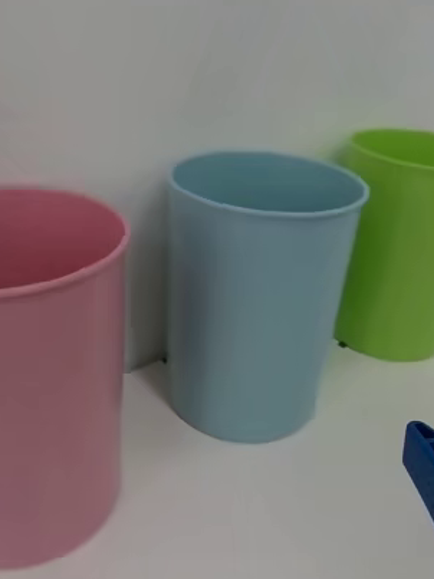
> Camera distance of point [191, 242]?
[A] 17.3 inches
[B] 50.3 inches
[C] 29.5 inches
[A]
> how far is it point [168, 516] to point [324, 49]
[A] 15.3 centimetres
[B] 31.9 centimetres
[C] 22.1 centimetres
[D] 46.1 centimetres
[D]
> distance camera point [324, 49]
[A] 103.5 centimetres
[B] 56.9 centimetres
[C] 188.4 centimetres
[B]
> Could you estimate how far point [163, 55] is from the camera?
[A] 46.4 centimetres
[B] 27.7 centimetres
[A]
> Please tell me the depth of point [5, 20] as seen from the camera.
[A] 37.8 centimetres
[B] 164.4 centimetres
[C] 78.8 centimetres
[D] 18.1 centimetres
[A]
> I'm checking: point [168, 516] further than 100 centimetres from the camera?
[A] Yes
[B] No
[B]
